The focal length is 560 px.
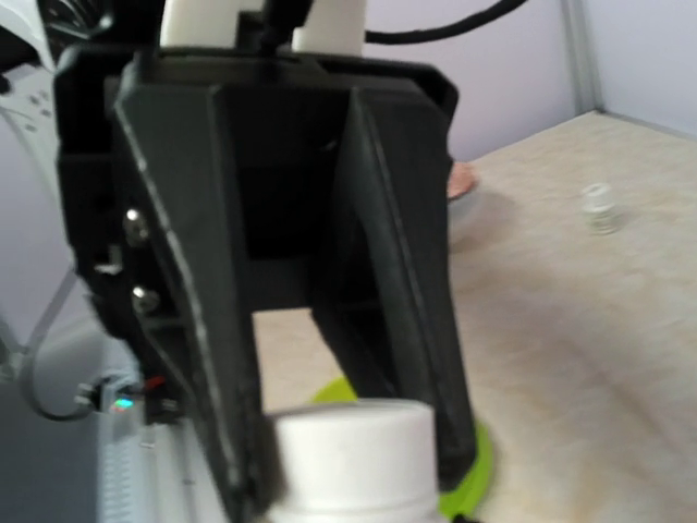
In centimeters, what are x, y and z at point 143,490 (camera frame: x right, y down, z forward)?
(-17.6, 20.2, 45.4)

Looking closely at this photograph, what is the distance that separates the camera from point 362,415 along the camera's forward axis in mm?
75

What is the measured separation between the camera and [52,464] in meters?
0.52

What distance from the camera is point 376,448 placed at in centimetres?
7.3

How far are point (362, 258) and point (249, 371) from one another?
2.12 inches

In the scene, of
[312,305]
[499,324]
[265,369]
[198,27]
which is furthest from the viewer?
[265,369]

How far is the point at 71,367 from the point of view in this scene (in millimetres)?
677

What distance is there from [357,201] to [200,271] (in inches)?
1.68

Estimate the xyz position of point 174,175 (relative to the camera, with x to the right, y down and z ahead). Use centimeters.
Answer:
(-2.9, -1.5, 9.4)

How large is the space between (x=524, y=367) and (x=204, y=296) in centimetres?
41.2

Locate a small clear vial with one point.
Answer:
(598, 208)

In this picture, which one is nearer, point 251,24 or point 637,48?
point 251,24

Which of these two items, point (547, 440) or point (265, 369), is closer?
point (547, 440)

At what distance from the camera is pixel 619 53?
81.3cm

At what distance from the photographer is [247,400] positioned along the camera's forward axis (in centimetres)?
7.8

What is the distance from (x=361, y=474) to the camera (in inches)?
2.81

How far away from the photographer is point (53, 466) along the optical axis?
0.51 meters

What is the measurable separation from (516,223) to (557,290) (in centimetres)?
14.5
